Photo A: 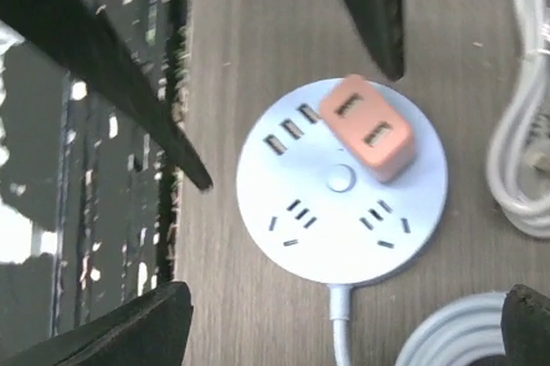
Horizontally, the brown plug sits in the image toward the right.
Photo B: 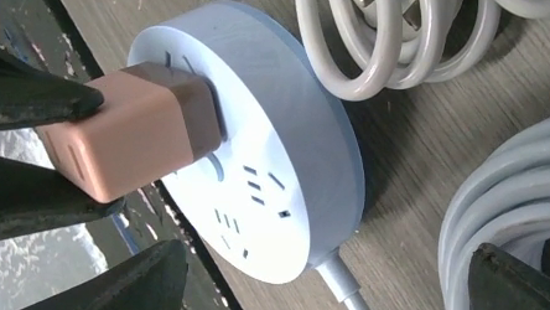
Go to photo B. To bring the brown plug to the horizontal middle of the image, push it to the right.
